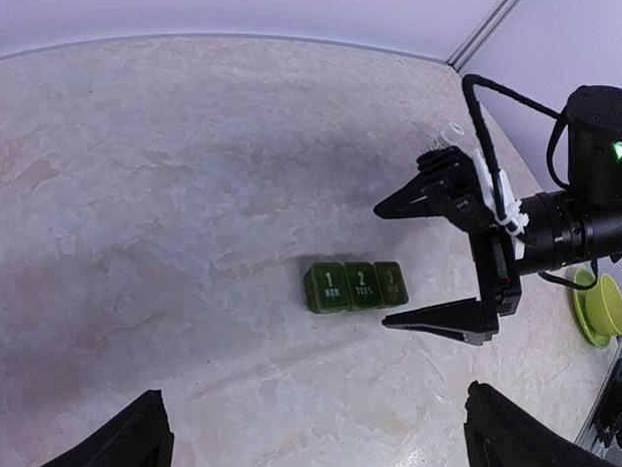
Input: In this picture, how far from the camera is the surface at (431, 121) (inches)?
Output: 20.5 in.
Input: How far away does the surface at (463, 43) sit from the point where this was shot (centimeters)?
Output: 69.9 cm.
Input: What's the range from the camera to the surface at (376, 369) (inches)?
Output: 11.1 in.
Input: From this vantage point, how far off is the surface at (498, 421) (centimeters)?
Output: 7.3 cm.
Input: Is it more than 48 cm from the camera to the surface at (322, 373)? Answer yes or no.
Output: No.
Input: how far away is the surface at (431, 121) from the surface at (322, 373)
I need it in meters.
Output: 0.426 m.
